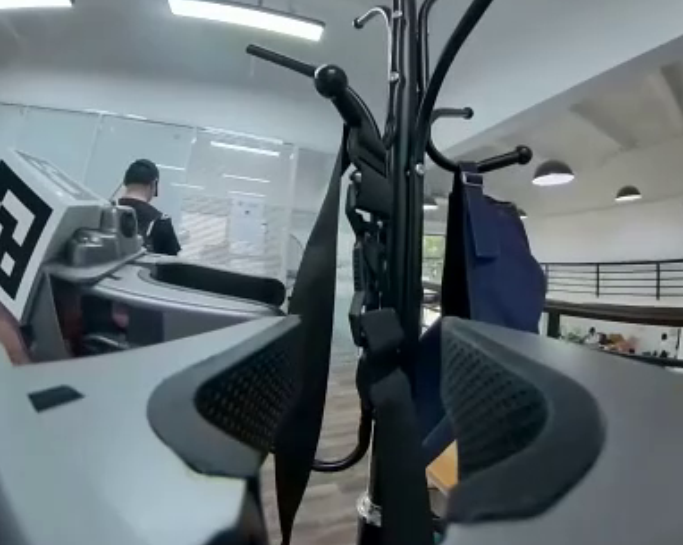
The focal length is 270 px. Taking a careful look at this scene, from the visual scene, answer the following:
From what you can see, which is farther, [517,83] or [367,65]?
[367,65]

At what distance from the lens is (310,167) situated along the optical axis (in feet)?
9.918

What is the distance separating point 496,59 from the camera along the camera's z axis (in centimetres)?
133.7

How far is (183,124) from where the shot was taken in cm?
243.8

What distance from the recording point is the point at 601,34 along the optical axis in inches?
24.73

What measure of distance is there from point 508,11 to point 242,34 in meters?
2.486

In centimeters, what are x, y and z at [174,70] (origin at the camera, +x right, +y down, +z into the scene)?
(-207.9, -220.9, 235.5)

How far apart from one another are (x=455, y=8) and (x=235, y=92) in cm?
252.4

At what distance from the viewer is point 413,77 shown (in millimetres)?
213

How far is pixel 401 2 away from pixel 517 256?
0.304 m

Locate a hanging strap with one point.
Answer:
(315, 276)

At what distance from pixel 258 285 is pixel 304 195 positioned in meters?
3.061

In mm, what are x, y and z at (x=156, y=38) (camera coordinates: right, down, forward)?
(-2154, -2351, 1941)

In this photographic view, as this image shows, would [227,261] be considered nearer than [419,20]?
No

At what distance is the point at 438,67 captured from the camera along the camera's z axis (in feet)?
0.585

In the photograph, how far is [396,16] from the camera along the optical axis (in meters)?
0.206

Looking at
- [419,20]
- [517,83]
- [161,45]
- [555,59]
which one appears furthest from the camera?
[161,45]

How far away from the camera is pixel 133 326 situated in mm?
125
